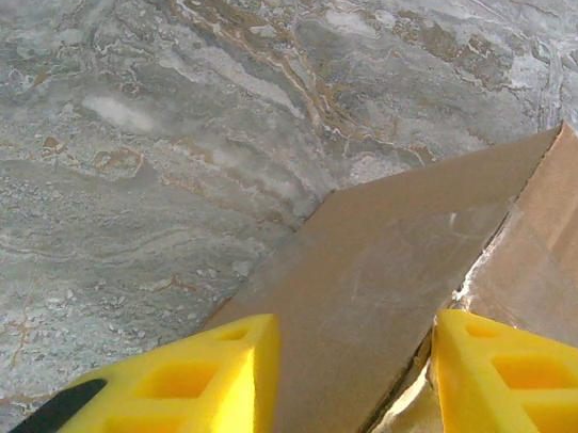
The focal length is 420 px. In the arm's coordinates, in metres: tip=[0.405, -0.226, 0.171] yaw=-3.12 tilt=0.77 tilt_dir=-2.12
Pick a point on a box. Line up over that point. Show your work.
Box: at (513, 233)
Going straight down, the gripper lands at: (221, 287)
Offset right in the image ~ 0.038 m
Offset up in the image ~ 0.023 m
Image right, in the arm's axes = (cos(yaw), sin(yaw)) = (cos(-3.12), sin(-3.12)) = (-1.000, -0.022)
Image up, in the arm's axes = (-sin(yaw), cos(yaw)) = (0.022, -1.000)
Move = offset right * image right + offset up * image up = 0.038 * (-1.000, -0.022) + 0.023 * (0.022, -1.000) = (-0.037, -0.024) m
Target = tip + move = (0.405, -0.226) + (-0.037, -0.024) = (0.368, -0.250) m
Length of the move = sqrt((-0.037)**2 + (-0.024)**2) = 0.044 m
Already lined up (within 0.02 m)? 0.044 >= 0.02, so no
